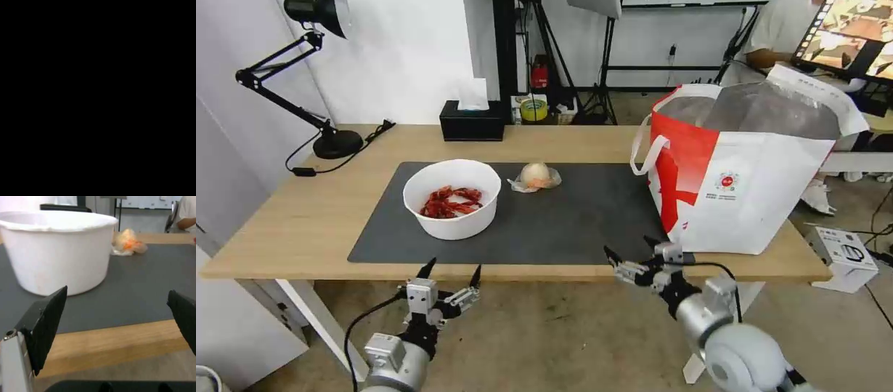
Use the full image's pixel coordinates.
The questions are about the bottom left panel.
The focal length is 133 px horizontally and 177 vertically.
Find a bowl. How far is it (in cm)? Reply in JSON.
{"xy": [55, 250], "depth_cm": 20.3}
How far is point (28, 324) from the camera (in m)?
0.082
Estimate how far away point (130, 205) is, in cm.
258.3
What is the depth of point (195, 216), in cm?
181.9
